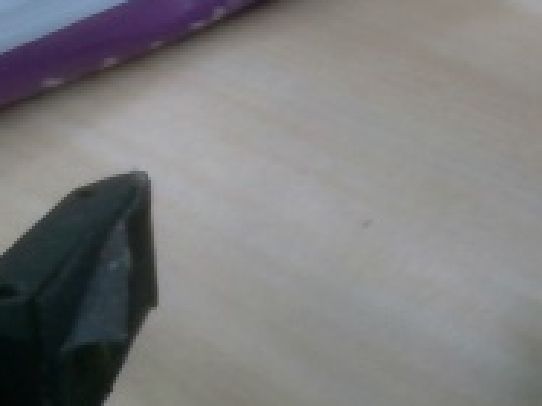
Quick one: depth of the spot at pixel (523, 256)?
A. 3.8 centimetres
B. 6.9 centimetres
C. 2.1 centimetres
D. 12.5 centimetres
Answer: D
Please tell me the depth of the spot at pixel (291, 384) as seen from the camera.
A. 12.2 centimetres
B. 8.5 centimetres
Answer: A
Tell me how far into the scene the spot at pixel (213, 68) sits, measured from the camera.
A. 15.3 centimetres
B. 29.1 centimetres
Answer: A
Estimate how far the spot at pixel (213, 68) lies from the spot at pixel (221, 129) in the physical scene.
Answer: 1.7 centimetres
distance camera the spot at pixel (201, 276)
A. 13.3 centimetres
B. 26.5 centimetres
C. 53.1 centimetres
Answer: A
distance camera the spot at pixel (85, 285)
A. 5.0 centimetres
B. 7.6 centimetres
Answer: B
